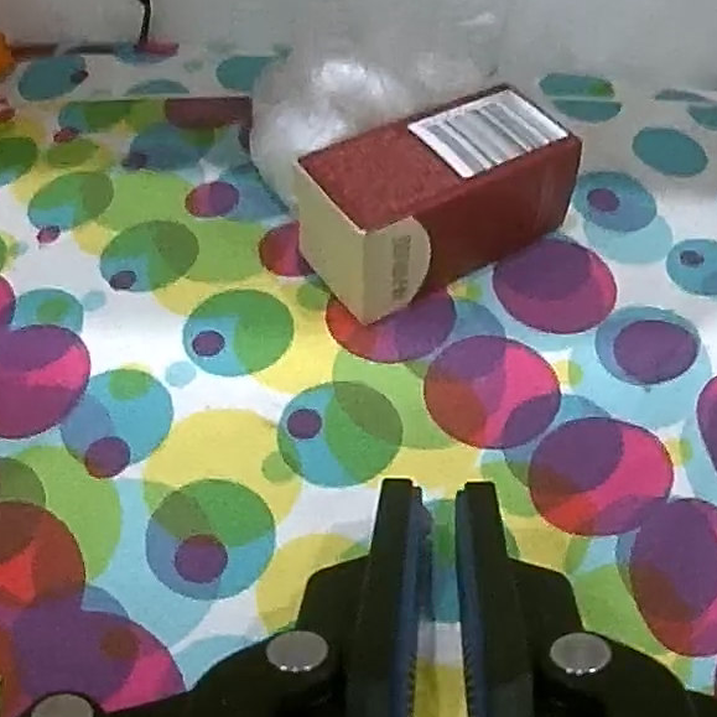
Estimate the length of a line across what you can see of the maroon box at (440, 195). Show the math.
Physical span: about 3.7 cm
Endpoints: (403, 121), (476, 267)
Apparent span = sqrt((476 - 403)^2 + (267 - 121)^2) = 163 px
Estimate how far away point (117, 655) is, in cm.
11.4
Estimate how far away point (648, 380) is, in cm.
16.3
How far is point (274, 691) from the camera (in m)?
0.071
